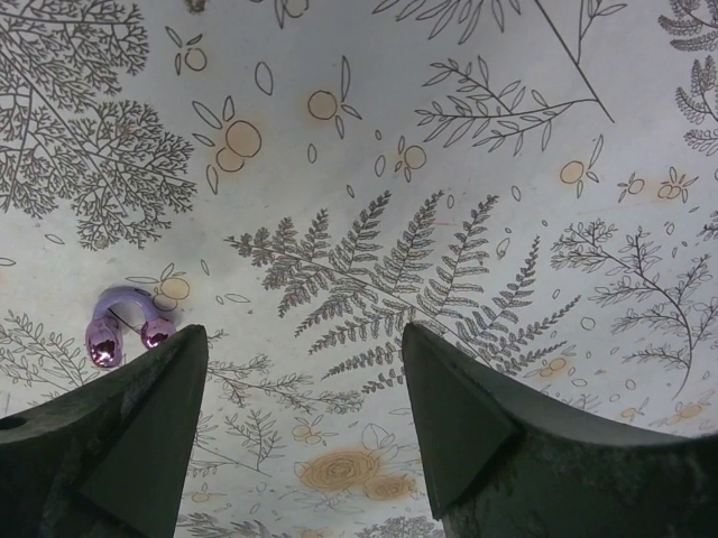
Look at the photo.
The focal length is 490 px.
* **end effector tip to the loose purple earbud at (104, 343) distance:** 7.0 cm
